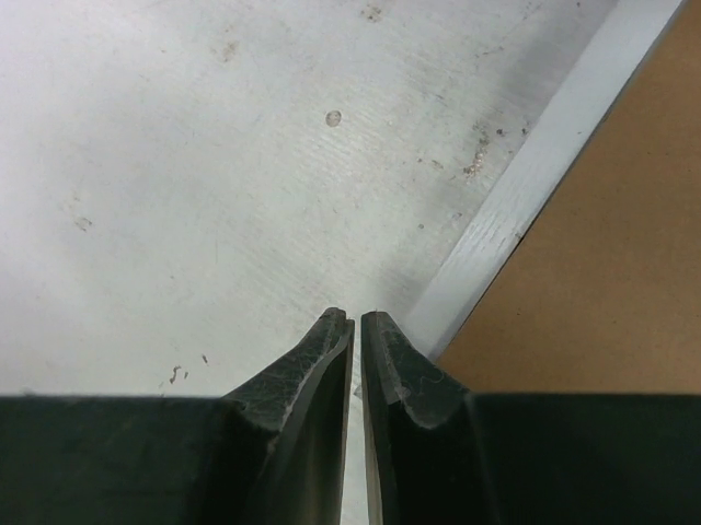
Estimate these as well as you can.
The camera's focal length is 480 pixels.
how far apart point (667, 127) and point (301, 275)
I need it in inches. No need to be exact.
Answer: about 6 inches
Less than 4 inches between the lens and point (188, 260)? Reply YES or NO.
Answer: NO
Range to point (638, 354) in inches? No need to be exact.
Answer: about 6 inches
